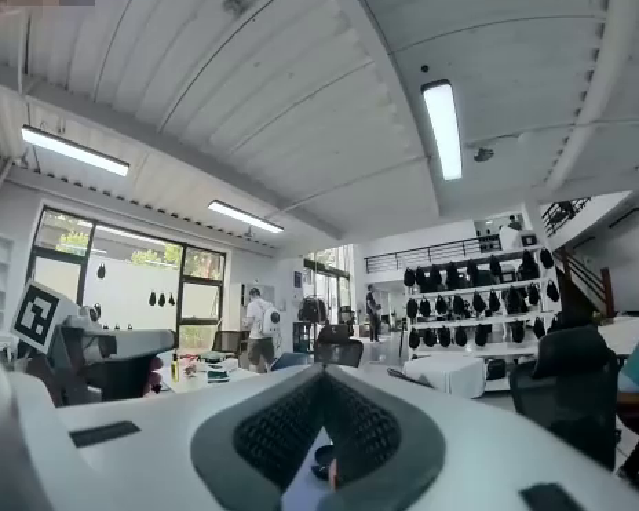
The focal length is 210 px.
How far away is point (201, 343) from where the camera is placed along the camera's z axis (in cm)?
371.1

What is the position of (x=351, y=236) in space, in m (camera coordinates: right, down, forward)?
(0.634, -0.383, 4.050)

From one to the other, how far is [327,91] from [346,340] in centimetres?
206.3

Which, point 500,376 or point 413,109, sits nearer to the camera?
point 413,109

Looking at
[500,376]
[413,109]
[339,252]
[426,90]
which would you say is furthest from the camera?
[339,252]

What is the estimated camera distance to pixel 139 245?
10.289 ft

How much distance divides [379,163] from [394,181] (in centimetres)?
44.5

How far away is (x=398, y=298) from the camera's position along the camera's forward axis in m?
8.041

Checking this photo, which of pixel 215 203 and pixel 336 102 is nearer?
pixel 336 102

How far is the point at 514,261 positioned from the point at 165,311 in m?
5.788

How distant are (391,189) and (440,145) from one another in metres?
1.290

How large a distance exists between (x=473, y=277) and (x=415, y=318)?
0.951 meters

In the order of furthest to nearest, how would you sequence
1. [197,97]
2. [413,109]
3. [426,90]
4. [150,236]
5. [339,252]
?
[339,252], [150,236], [413,109], [197,97], [426,90]

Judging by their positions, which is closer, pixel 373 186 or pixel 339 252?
pixel 373 186

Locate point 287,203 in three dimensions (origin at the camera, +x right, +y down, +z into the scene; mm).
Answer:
(-481, -777, 3037)

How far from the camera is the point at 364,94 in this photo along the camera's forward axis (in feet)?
4.698

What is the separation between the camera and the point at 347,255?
6144mm

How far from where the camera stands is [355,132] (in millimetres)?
1842

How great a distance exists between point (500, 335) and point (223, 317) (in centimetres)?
679.1

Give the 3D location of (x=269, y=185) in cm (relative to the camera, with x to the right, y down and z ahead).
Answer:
(-67.0, -93.6, 267.9)

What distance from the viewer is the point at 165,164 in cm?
208.9

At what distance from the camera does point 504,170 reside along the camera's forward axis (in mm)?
2075

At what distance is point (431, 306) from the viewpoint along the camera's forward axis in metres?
2.567
